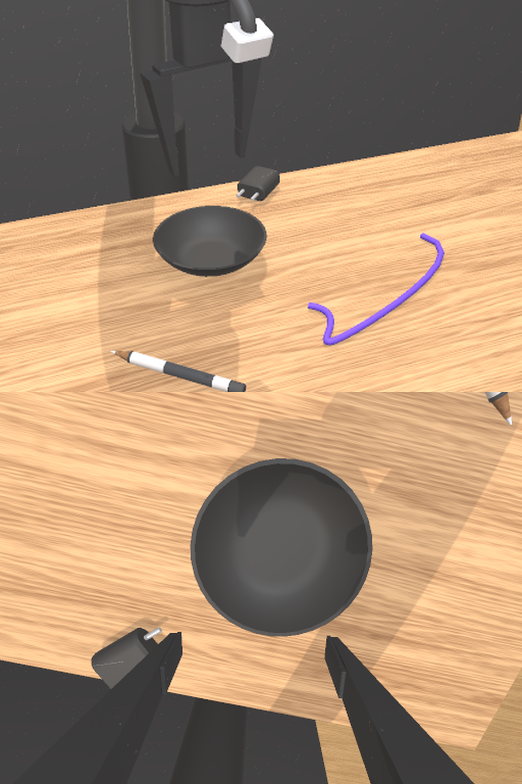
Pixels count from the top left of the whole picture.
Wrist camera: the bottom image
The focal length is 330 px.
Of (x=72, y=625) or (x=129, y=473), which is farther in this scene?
(x=72, y=625)

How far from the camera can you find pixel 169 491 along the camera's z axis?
23.8 cm

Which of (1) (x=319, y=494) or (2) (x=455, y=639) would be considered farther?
(2) (x=455, y=639)

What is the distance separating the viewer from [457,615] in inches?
10.59

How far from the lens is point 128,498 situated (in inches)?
9.45

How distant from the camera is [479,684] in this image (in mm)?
291

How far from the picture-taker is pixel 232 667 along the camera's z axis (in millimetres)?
287

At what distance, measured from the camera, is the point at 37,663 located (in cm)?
28.8

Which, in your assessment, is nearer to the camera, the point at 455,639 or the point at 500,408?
the point at 500,408

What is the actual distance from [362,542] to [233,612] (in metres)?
0.102

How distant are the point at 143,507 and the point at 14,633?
15.8 centimetres

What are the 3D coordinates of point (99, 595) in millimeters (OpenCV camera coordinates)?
(-129, 6, 266)

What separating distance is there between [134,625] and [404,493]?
231 millimetres

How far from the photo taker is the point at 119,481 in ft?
0.775

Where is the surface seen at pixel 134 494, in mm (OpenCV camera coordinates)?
(-90, -67, 239)

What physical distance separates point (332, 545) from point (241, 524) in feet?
0.225

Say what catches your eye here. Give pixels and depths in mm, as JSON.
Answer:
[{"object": "plug", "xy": [124, 654], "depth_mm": 258}, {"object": "bowl", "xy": [281, 547], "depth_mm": 247}]

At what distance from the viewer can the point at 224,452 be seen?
0.229 meters
